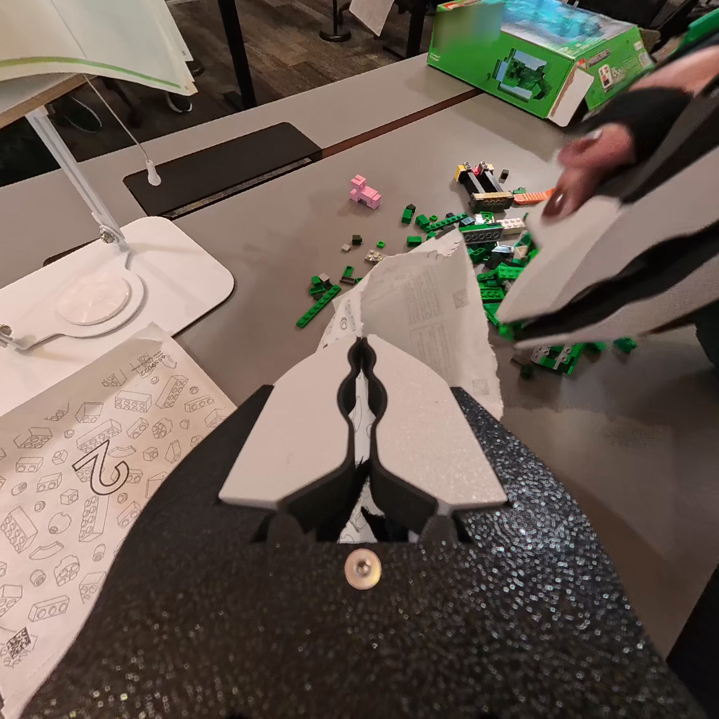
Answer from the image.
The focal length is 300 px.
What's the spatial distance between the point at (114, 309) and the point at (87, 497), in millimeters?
168
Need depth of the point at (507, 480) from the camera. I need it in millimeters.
68
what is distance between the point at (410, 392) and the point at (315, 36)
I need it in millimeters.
3397
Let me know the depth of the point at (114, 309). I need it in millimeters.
290
